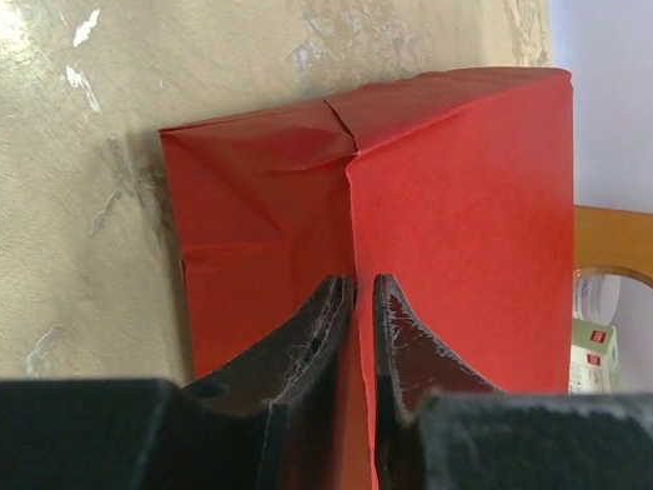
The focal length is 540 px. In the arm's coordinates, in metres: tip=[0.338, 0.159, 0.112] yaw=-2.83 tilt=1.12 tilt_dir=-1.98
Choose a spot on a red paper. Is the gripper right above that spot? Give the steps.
Red paper: at (402, 178)
Where the gripper would land: (236, 256)
Offset right in the image ≈ 0.028 m
Offset up in the image ≈ 0.027 m
Image right, in the arm's axes = (cos(yaw), sin(yaw)) = (cos(-2.83), sin(-2.83)) = (-0.952, -0.307)
Image up, in the arm's axes = (-sin(yaw), cos(yaw)) = (0.307, -0.952)
Move = offset right * image right + offset up * image up = 0.028 * (-0.952, -0.307) + 0.027 * (0.307, -0.952) = (-0.018, -0.034) m
Target = tip + move = (0.338, 0.159) + (-0.018, -0.034) = (0.320, 0.125) m
Distance to move = sqrt((-0.018)^2 + (-0.034)^2) = 0.038 m
Lined up (within 0.02 m)? 0.038 >= 0.02, so no
